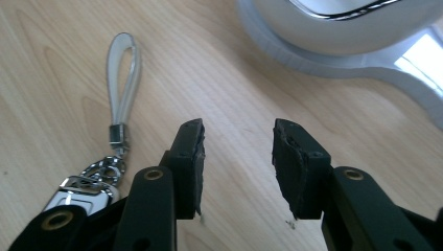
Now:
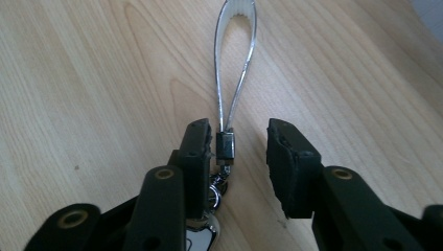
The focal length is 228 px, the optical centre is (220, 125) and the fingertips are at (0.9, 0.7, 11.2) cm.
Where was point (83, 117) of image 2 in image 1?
[11, 134]
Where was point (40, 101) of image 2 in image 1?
out of view
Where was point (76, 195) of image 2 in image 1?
[5, 194]
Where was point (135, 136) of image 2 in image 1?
[55, 142]
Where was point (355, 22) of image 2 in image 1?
[210, 44]
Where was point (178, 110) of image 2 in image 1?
[88, 118]
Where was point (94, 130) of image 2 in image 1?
[21, 142]
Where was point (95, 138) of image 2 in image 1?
[22, 148]
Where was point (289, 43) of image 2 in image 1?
[167, 62]
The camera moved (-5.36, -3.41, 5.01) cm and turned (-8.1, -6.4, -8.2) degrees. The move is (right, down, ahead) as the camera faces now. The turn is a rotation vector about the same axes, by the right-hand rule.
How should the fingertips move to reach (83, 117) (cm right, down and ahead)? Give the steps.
Match in image 1: (11, 134)
Lens distortion: small
Corrected for the turn = (11, 134) rotated by (8.1, 6.4, 8.2) degrees = (54, 76)
Parallax in y = 76 − 117 = -41 px
Pixels from centre = 76 − 125 = -49 px
Depth = (focal length × move down − pixels from centre × move ahead) / parallax = (228 × (-3.41) − (-49) × 5.01) / (-41) = (-777.48 − (-245.49)) / (-41) = -531.99 / (-41) = 13.0 cm
Right of the camera = (x − centre x) × depth / focal length = (83 − 220) × 13.0 / 228 = -7.8 cm
Down from the camera = (y − centre y) × depth / focal length = (117 − 125) × 13.0 / 228 = -0.5 cm
Offset = (right, down, depth) − fingertips = (-7.8, -0.5, 13.0) − (0.9, 0.7, 11.2) = (-8.7, -1.2, 1.8) cm
Between the fingers? no
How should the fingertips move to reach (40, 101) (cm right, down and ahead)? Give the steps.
Match in image 1: out of view, so can't triangulate
Depth by eye ≈ 13.3 cm
Right of the camera ≈ -10.7 cm
Down from the camera ≈ -1.4 cm
Offset = (right, down, depth) − fingertips = (-10.7, -1.4, 13.3) − (0.9, 0.7, 11.2) = (-11.6, -2.1, 2.1) cm
Between the fingers? no
